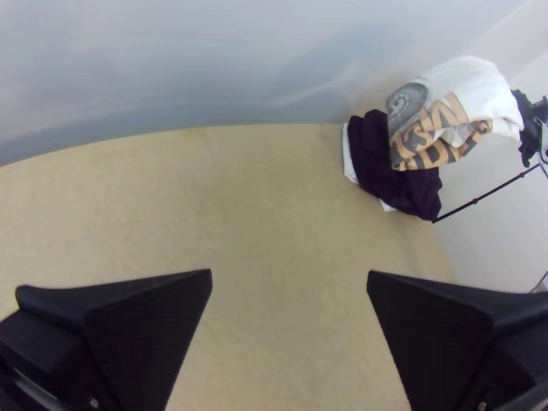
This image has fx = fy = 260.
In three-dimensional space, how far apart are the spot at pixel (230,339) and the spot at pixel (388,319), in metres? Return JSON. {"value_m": 0.285}
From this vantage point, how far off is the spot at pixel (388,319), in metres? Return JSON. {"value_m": 0.085}
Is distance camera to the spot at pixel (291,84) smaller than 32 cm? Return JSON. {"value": false}
